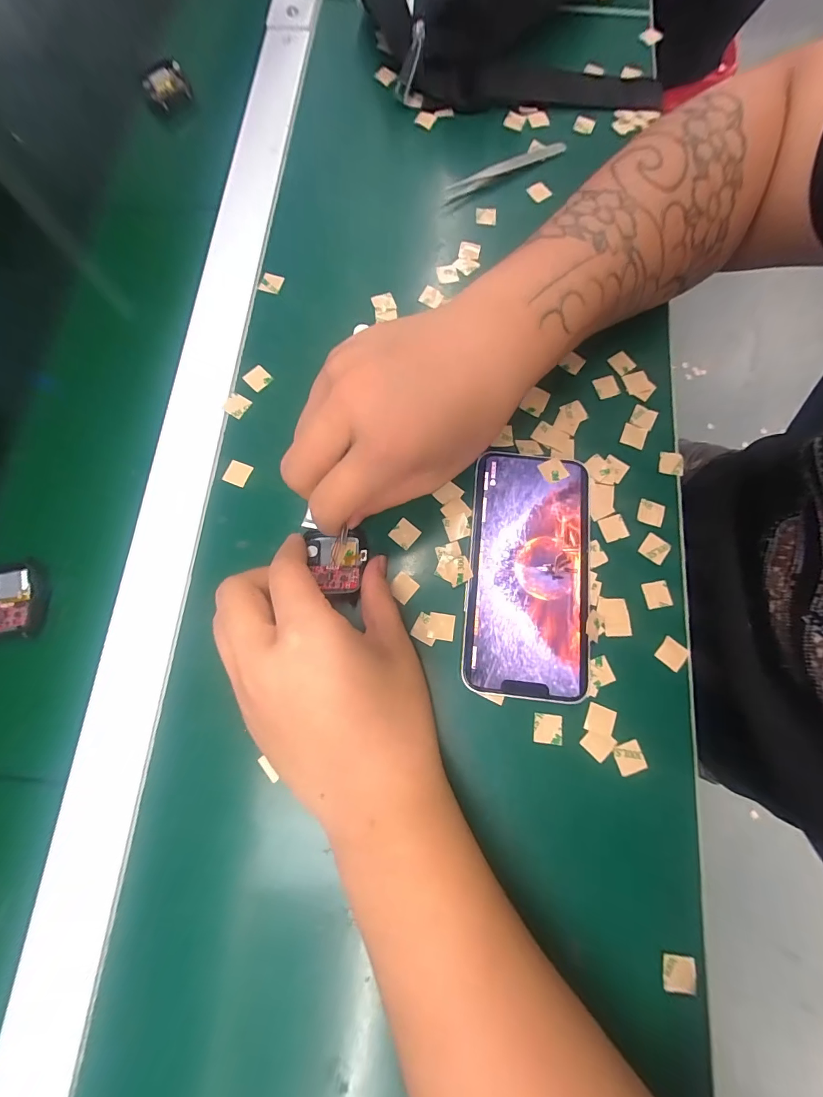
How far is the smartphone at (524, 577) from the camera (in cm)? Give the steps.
Edge pixels: (537, 457), (521, 698)
True span across the view ≈ 14.5 cm
Apparent span = √((537 − 521)² + (698 − 457)²) = 242 px
Focal length ≈ 400 px
Distance = focal length × true span ÷ apparent span = 400 × 14.5 ÷ 242 = 24.0 cm
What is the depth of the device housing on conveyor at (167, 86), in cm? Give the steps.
Edge pixels: (155, 63), (177, 107)
True span across the view ≈ 4.2 cm
Apparent span = √((177 − 155)² + (107 − 63)²) = 49 px
Distance = focal length × true span ÷ apparent span = 400 × 4.2 ÷ 49 = 34.3 cm
